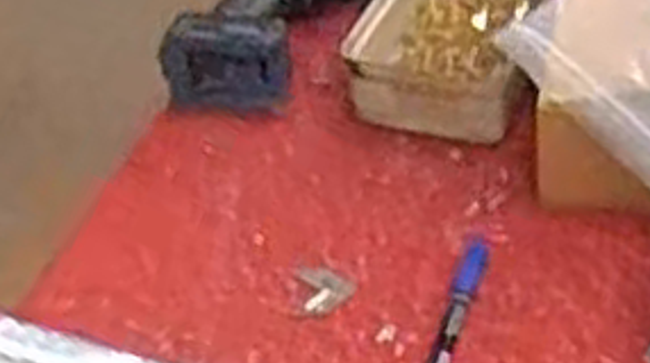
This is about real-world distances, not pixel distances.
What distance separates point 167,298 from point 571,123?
0.222 meters

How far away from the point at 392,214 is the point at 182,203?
0.110 metres

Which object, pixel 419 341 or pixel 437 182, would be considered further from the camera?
pixel 437 182

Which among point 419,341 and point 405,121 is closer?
point 419,341

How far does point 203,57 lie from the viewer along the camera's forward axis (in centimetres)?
84.8

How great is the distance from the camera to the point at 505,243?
76.9 centimetres

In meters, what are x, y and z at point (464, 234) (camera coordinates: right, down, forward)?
(0.072, 0.028, 0.776)

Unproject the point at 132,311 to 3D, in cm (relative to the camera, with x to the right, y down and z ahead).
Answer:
(-9.4, 6.4, 76.3)

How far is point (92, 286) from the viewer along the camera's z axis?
2.547ft

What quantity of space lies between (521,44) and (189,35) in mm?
184

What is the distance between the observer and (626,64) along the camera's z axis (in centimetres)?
73.9

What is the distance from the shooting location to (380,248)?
78.2cm

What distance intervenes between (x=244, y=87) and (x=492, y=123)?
14.0 cm

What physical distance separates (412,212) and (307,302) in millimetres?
80

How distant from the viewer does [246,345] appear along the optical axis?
743 mm

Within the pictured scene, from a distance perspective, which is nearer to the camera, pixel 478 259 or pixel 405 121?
pixel 478 259

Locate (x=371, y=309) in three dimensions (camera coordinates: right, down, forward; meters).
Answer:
(0.023, 0.063, 0.751)

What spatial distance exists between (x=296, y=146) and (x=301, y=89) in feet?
0.185

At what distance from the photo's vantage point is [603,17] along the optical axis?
2.537 ft

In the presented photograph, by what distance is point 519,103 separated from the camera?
0.826 meters

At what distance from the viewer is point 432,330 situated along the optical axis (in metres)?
0.736
